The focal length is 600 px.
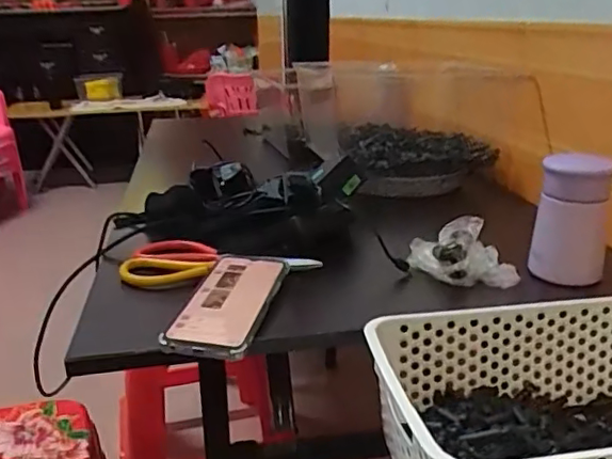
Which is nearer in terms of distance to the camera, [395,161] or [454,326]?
[454,326]

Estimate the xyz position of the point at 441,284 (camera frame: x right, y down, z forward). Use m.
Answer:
(0.140, 0.056, 0.619)

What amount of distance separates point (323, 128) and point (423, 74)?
32.0 cm

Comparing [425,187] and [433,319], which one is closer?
[433,319]

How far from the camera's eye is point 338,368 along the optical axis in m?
1.631

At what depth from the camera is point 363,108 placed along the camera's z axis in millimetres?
1396

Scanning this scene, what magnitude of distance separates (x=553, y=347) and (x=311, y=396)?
3.750 ft

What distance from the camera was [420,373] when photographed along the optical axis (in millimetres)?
558

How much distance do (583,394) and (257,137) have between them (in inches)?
36.87

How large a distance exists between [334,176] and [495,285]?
26.0 centimetres

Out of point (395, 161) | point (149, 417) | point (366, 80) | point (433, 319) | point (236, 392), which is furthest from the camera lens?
point (236, 392)

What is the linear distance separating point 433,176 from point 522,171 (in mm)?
163

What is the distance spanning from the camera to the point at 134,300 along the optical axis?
0.713 m

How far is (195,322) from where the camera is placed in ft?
1.759

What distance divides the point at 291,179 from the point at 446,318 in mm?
255

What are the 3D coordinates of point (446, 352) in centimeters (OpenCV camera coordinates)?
(13.0, 11.4, 55.7)

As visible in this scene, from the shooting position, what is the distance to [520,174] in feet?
3.095

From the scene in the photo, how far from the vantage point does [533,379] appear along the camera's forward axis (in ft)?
1.889

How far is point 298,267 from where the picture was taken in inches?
25.41

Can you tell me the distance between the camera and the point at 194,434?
1.539 m

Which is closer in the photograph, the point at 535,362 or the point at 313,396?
the point at 535,362

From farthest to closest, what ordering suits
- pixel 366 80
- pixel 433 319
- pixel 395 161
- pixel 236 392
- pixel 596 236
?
pixel 236 392 → pixel 366 80 → pixel 395 161 → pixel 596 236 → pixel 433 319

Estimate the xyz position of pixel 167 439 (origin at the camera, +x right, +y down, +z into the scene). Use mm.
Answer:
(-354, 537, 1542)
